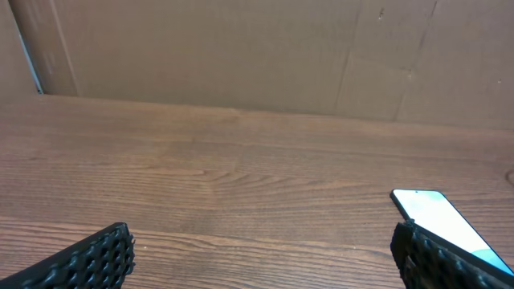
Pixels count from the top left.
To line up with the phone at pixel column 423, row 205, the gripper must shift right.
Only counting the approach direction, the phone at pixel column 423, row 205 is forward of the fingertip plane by 8 in.
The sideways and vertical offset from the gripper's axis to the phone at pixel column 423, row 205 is 9 in to the right and 6 in down.
